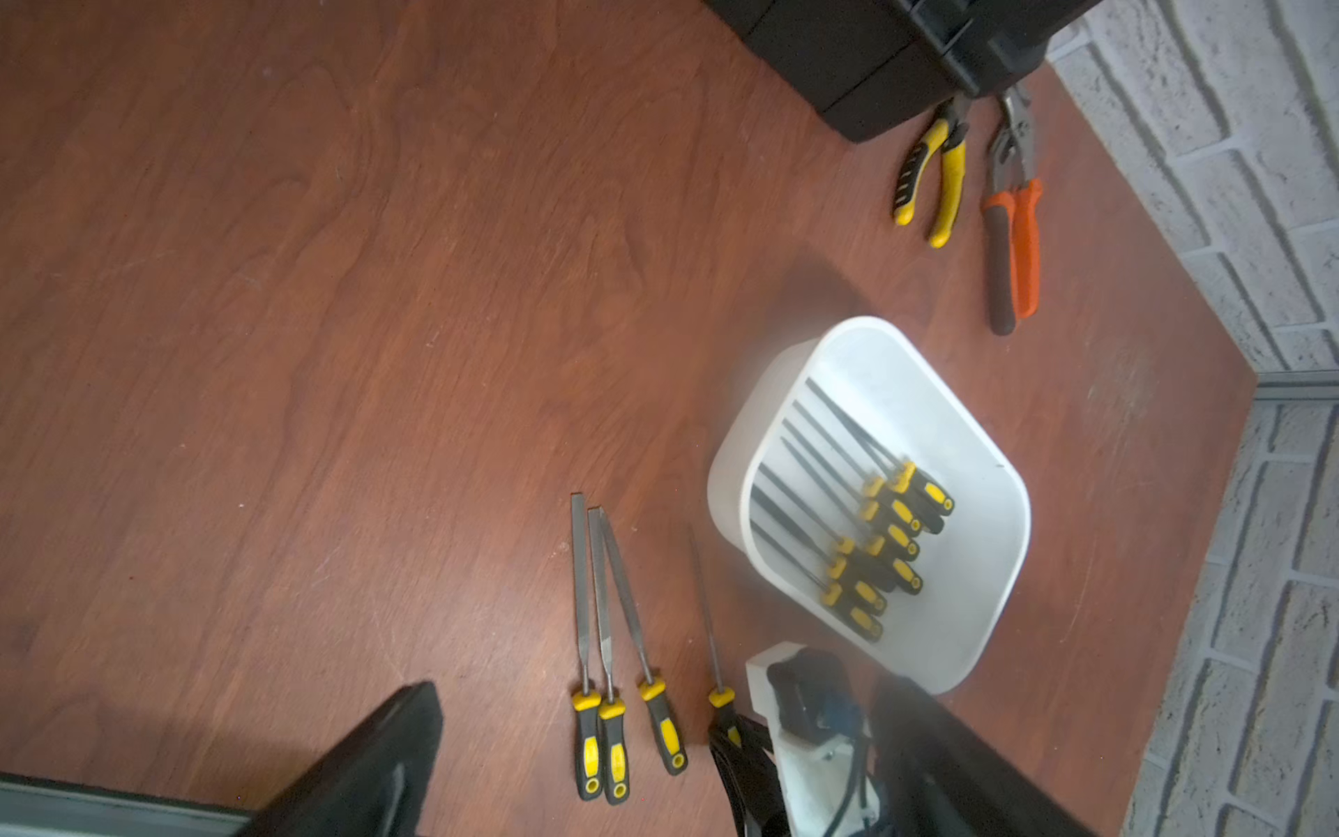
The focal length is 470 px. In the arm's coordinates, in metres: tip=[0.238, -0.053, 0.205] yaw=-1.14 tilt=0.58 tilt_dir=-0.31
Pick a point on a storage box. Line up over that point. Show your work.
Storage box: at (729, 478)
Going straight down, the gripper lands at: (524, 505)
Offset right in the image ~ 0.112 m
Offset up in the image ~ 0.014 m
Image right, in the arm's axes = (cos(yaw), sin(yaw)) = (cos(-1.14), sin(-1.14)) = (0.418, -0.909)
Image up, in the arm's axes = (-sin(yaw), cos(yaw)) = (0.909, 0.418)
Move = offset right * image right + offset up * image up = 0.112 * (0.418, -0.909) + 0.014 * (0.909, 0.418) = (0.060, -0.096) m
New position = tip + move = (0.238, -0.053) + (0.060, -0.096) = (0.298, -0.149) m
Distance to move = sqrt(0.060**2 + (-0.096)**2) = 0.113 m
Already lined up (within 0.02 m)? 0.113 >= 0.02, so no
